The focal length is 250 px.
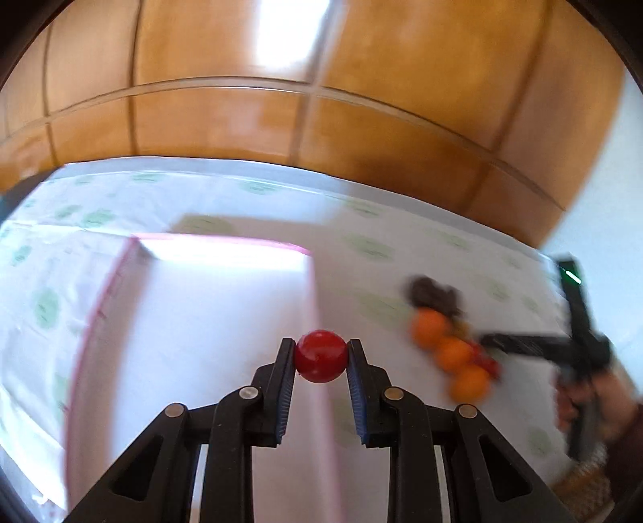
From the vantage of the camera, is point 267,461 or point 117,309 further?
point 117,309

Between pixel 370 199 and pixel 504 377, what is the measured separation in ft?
1.150

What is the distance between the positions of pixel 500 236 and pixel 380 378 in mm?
605

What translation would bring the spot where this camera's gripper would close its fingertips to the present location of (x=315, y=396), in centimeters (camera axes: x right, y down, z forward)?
(-0.3, 5.8, 5.1)

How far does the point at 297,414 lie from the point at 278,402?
0.113m

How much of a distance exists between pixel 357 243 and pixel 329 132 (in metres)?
0.231

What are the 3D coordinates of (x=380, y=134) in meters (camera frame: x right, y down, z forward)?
(0.110, -0.265, 0.384)

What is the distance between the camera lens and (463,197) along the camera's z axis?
463mm

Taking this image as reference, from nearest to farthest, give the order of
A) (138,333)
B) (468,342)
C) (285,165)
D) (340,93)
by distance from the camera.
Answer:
(138,333), (468,342), (340,93), (285,165)

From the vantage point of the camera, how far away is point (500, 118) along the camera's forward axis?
307 mm

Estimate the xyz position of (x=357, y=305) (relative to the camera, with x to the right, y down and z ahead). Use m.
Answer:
(0.039, 0.026, 0.256)

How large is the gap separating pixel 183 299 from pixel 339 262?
176 millimetres

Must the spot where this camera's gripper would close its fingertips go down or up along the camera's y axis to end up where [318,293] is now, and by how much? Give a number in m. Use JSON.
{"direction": "up", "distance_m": 0.021}

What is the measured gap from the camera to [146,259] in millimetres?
217

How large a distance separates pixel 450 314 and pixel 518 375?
16.1cm

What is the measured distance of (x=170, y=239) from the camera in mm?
213

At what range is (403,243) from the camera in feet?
1.139

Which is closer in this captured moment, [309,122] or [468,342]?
[468,342]

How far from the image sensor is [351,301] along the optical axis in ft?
0.845

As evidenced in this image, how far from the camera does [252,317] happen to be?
8.30 inches

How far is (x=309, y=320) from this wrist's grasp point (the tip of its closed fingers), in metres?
0.075

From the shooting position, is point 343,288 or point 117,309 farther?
point 343,288

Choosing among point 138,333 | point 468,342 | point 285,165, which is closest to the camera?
point 138,333

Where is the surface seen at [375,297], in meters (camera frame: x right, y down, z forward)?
(0.062, 0.019, 0.269)

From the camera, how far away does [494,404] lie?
204mm

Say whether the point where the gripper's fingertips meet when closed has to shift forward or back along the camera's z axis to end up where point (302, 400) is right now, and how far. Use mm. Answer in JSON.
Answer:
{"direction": "forward", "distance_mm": 44}

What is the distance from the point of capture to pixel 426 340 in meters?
0.218
